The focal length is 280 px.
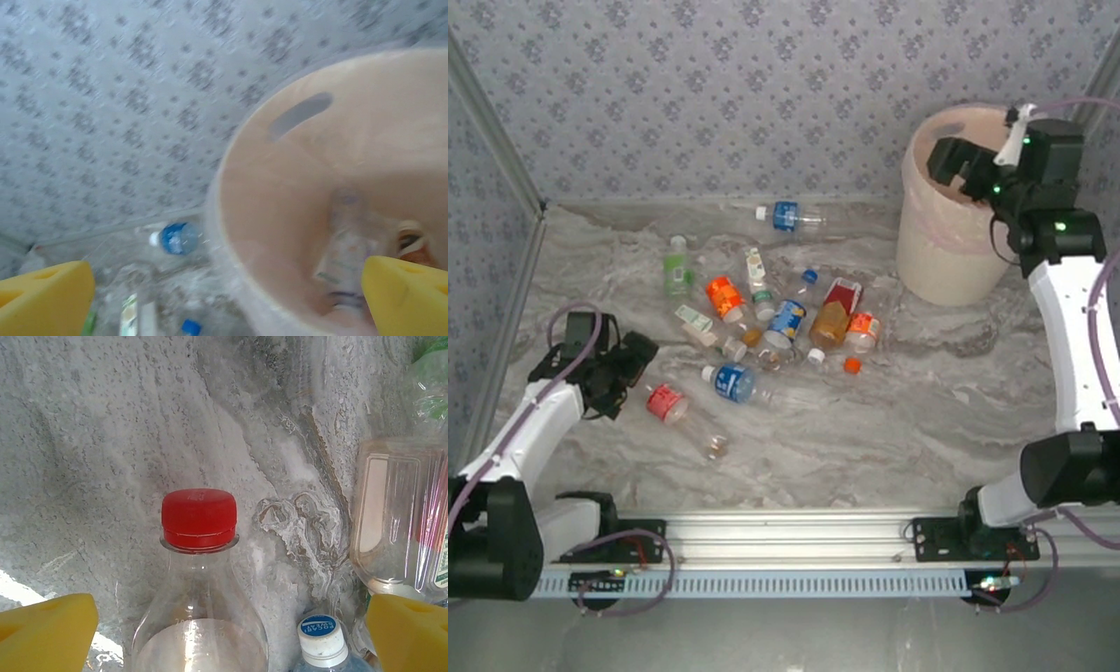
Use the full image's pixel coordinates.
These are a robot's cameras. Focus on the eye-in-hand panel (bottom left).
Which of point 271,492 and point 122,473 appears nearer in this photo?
point 122,473

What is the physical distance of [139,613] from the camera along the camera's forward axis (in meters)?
0.146

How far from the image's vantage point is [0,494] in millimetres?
108

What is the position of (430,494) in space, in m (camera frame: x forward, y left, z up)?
(0.153, -0.116, 0.005)

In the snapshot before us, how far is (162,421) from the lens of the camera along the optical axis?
0.129 metres

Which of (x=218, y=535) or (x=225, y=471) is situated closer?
(x=218, y=535)

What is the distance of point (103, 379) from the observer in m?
0.115

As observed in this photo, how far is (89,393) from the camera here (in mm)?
114

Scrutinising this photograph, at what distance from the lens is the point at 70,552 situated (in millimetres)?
124

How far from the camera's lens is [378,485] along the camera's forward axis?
0.178 m

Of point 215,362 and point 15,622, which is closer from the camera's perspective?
point 15,622

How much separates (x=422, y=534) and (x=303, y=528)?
68mm

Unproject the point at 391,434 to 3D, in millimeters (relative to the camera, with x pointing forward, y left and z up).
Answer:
(204, -125, 52)

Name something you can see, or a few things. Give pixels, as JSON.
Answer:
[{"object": "red-capped bottle", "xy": [199, 618]}]

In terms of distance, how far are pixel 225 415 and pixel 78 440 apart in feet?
0.228

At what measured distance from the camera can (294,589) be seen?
194 millimetres

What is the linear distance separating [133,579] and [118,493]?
0.146 ft

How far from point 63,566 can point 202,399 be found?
0.101 meters
